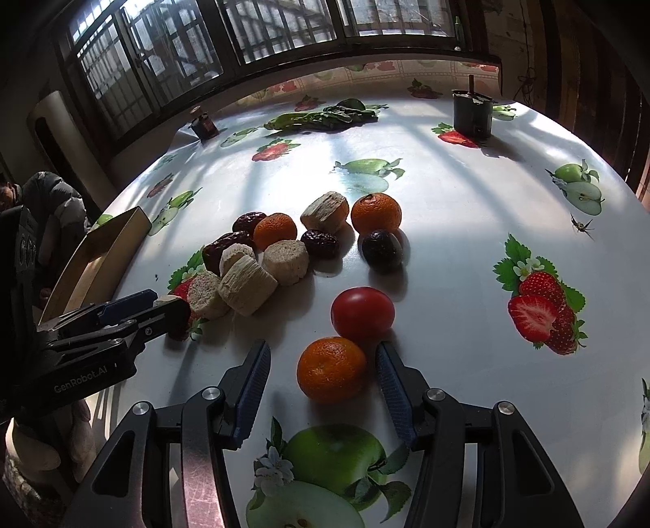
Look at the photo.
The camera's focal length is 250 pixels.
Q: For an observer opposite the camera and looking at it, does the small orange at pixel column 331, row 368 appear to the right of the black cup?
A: yes
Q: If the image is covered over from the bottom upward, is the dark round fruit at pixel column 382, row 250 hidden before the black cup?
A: yes
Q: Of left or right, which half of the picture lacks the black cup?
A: left
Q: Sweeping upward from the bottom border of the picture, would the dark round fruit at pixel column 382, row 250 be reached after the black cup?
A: no
